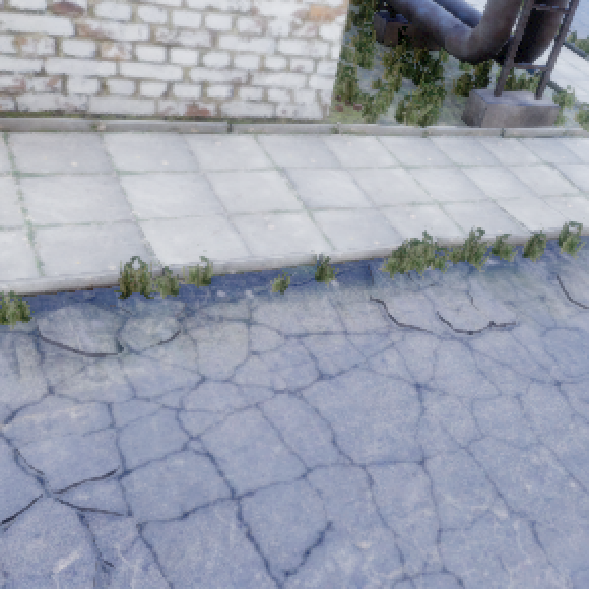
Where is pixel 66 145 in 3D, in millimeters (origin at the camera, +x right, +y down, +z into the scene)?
(-2604, -1770, 8657)

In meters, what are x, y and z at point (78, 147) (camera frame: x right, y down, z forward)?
(-2.47, -1.75, 8.67)

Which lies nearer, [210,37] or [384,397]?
[384,397]

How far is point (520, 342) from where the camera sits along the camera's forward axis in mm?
6941

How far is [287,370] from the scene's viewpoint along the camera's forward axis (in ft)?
20.2

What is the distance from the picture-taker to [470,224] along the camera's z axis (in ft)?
28.9

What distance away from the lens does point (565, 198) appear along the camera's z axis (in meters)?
10.00

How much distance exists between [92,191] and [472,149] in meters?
6.08

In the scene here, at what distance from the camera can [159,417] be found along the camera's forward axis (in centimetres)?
557

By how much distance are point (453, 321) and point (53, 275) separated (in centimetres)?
397

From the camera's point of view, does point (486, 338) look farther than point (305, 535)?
Yes

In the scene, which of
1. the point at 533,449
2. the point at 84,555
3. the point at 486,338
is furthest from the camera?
the point at 486,338

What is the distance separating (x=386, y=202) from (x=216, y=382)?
4089mm

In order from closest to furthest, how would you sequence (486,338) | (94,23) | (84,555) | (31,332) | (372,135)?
(84,555), (31,332), (486,338), (94,23), (372,135)

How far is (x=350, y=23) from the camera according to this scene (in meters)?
14.1

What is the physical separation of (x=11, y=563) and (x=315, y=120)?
7.79 m

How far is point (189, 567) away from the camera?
15.1 feet

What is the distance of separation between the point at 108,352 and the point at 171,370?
0.54m

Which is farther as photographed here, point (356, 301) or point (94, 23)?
point (94, 23)

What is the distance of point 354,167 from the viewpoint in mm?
9516

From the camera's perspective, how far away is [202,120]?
9.81 meters

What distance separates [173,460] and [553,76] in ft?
45.5

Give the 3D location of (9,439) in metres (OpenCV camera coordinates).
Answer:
(-1.99, 1.07, 5.27)
